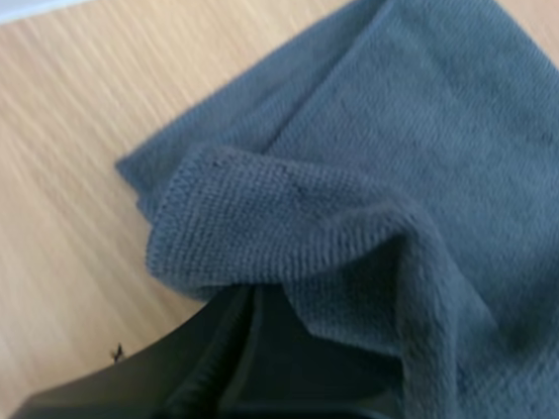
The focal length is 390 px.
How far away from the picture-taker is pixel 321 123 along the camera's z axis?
0.516 ft

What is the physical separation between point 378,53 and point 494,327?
126 millimetres

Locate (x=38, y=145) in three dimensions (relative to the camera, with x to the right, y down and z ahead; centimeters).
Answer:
(-7.9, -2.1, 13.2)

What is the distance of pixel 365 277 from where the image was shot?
0.134m

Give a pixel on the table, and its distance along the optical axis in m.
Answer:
(60, 156), 0.133 m

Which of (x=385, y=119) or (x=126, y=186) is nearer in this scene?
(x=126, y=186)

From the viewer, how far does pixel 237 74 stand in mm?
153

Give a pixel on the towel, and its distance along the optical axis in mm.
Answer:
(455, 135), 169 mm

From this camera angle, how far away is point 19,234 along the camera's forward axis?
0.127m

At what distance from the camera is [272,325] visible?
9.4 centimetres

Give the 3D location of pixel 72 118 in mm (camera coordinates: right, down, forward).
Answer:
(-71, -31, 136)

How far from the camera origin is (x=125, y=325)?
0.426 ft

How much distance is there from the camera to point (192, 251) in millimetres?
117

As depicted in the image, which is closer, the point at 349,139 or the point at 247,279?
the point at 247,279

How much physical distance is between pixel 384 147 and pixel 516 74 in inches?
3.36

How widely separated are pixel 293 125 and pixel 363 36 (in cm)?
5.7

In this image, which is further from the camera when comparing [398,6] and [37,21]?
[398,6]

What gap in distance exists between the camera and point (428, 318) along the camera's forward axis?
13.3 cm

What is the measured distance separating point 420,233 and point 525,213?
0.231 ft
